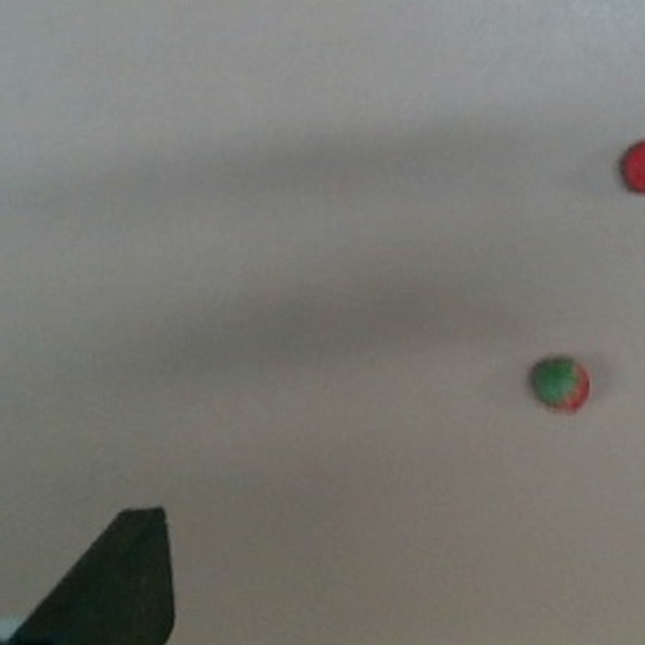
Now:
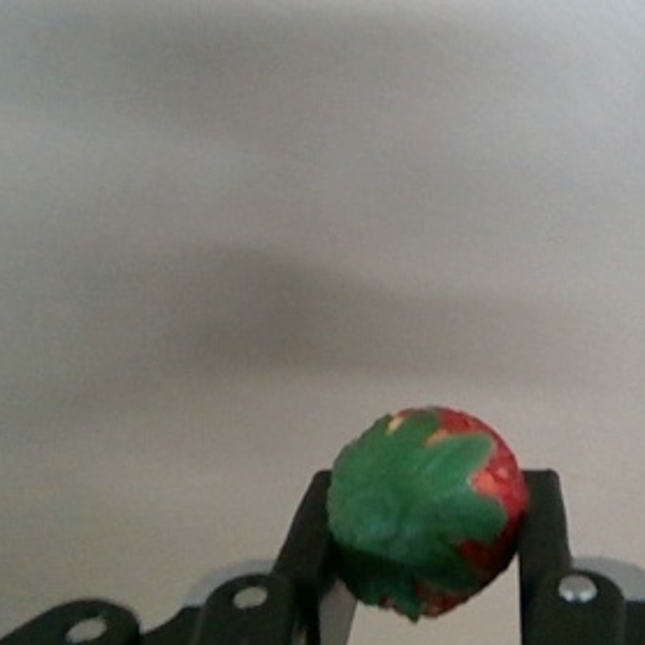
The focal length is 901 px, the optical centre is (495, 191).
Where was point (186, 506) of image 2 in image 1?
[323, 350]
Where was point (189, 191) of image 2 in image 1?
[288, 184]
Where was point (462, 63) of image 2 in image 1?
[402, 89]
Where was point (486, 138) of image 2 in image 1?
[422, 123]
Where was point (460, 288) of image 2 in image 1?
[430, 202]
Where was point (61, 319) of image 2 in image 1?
[241, 264]
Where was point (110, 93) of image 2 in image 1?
[241, 146]
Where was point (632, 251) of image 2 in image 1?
[511, 162]
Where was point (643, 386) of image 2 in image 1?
[538, 231]
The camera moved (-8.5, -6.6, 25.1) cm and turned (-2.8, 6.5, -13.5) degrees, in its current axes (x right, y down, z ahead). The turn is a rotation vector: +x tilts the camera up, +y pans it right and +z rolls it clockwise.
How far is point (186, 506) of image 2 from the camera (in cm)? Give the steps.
In image 1: (323, 350)
Lens distortion: small
With the camera's turn undone = (323, 350) rotated by (2.8, -6.5, 13.5) degrees = (188, 252)
Shift in y = 252 − 506 = -254 px
Pixels from centre = 252 − 191 = 61 px
Depth = (focal length × move down − pixels from centre × move ahead) ÷ shift = (901 × (-6.6) − 61 × 25.1) ÷ (-254) = (-5946.6 − 1531.1) ÷ (-254) = -7477.7 ÷ (-254) = 29.4 cm
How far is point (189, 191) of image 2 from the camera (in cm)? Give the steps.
In image 1: (288, 184)
Lens distortion: small
With the camera's turn undone = (288, 184) rotated by (2.8, -6.5, 13.5) degrees = (190, 77)
Shift in y = 77 − 191 = -114 px
Pixels from centre = 77 − 191 = -114 px
Depth = (focal length × move down − pixels from centre × move ahead) ÷ shift = (901 × (-6.6) − (-114) × 25.1) ÷ (-114) = (-5946.6 − (-2861.4)) ÷ (-114) = -3085.2 ÷ (-114) = 27.1 cm
